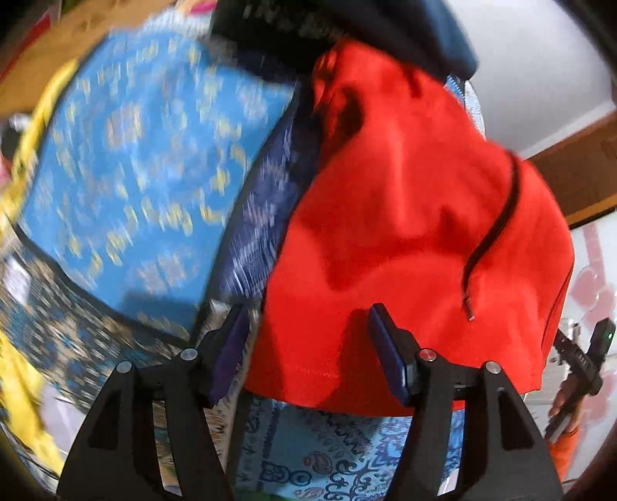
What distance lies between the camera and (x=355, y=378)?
104 millimetres

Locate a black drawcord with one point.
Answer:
(498, 231)

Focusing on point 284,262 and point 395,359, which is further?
point 284,262

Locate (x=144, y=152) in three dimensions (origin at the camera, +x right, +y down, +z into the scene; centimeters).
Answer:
(-10.1, -5.7, 11.1)

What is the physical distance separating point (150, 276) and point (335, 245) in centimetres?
10.3

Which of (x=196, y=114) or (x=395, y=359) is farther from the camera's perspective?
(x=196, y=114)

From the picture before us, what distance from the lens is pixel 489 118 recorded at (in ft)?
4.21

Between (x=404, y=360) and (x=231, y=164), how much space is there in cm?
13.9

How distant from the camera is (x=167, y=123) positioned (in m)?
0.12

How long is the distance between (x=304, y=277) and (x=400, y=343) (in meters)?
0.07

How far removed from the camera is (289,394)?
0.10 metres

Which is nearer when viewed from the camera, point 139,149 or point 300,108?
point 139,149

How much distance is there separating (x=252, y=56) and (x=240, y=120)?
94 mm

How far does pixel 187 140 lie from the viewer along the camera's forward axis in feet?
0.41

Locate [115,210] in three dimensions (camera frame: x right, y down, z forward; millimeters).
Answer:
(-109, -20, 99)

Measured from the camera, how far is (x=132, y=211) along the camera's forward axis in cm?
10.4

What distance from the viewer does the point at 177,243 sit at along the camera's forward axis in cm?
11.4

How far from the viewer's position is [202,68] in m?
0.14
